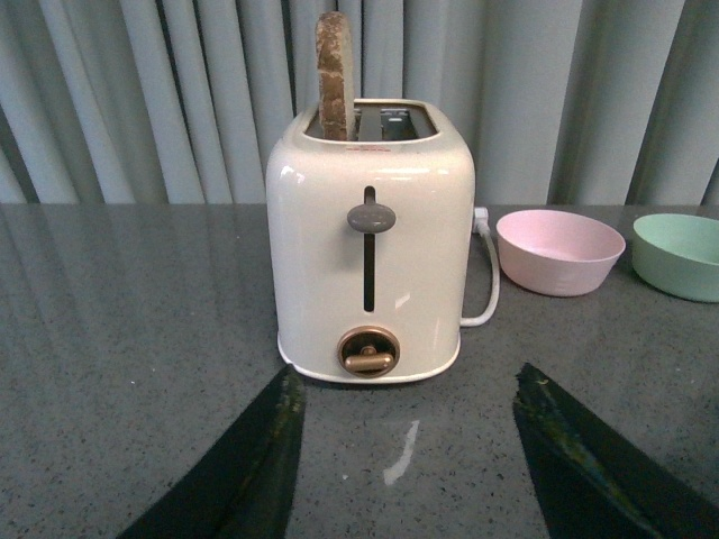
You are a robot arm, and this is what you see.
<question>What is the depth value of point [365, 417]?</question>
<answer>11.4 inches</answer>
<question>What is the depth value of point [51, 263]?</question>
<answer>18.6 inches</answer>
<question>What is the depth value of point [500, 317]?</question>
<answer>15.1 inches</answer>
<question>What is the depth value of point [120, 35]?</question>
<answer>20.8 inches</answer>
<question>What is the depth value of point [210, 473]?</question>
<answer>2.6 inches</answer>
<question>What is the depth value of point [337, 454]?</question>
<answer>10.4 inches</answer>
